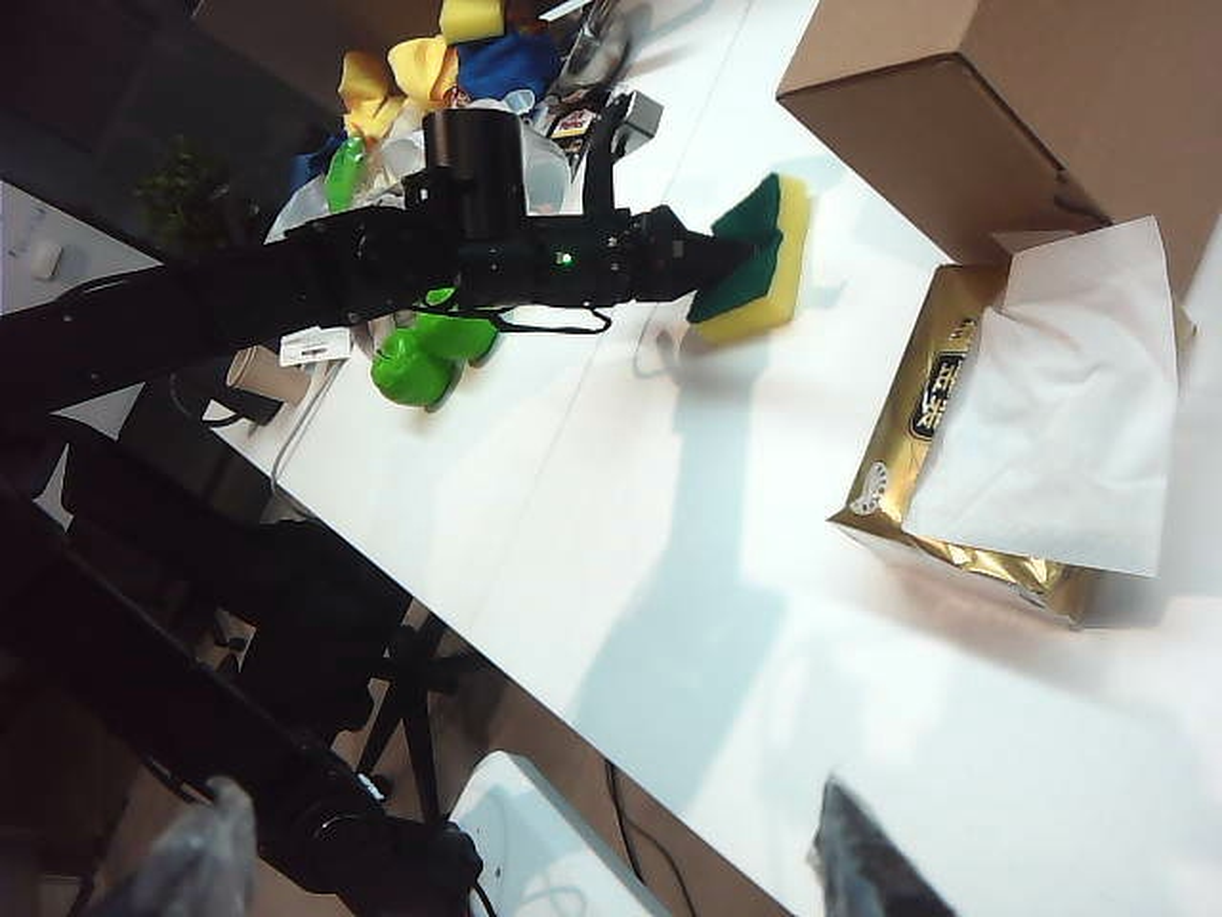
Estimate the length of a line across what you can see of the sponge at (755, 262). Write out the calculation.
True size ≈ 11.0 cm
Opposite edges: (733, 341), (779, 177)
Size in pixels = √((779 − 733)² + (341 − 177)²) = 170 px
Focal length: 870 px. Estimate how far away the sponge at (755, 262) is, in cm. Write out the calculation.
Distance from the camera = focal length × true size ÷ size in pixels = 870 × 11.0 ÷ 170 = 56.3 cm
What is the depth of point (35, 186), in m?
3.139
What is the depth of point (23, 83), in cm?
310.6
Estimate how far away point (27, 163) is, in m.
3.125
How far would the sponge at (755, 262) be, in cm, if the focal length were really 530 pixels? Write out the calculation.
Distance from the camera = focal length × true size ÷ size in pixels = 530 × 11.0 ÷ 170 = 34.3 cm
